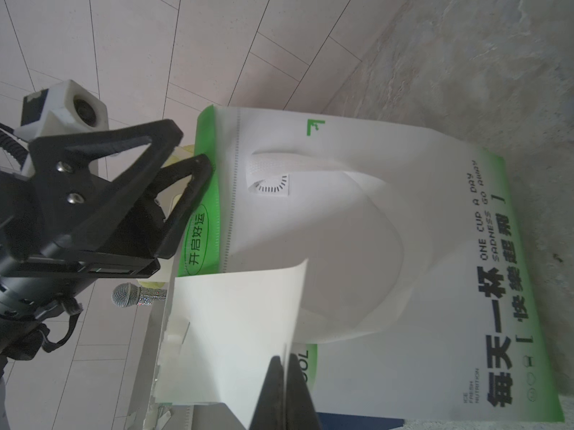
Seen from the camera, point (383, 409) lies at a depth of 15.1 cm.
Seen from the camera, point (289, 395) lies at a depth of 6.9 cm.
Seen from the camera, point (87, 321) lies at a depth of 68.3 cm.
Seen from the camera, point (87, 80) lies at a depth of 50.8 cm.
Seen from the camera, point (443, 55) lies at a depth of 33.9 cm.
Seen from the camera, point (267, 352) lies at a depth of 10.7 cm.
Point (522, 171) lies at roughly 23.4 cm from the camera.
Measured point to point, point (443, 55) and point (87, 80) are 65.1 cm apart.
